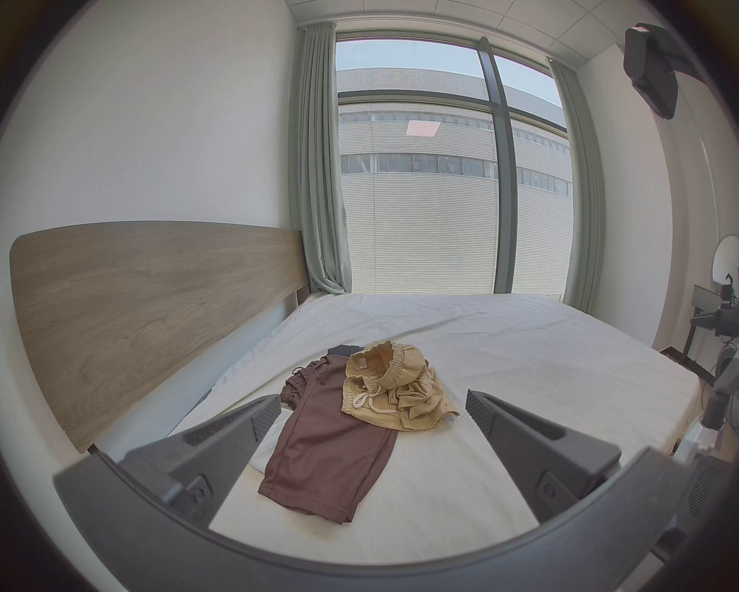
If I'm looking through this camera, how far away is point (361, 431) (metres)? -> 0.36 m
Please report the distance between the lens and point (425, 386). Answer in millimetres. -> 439 mm
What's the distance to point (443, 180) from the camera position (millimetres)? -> 1382 mm
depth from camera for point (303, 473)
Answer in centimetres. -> 26 cm
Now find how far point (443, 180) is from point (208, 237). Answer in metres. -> 1.58 m
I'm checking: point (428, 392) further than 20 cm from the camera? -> yes
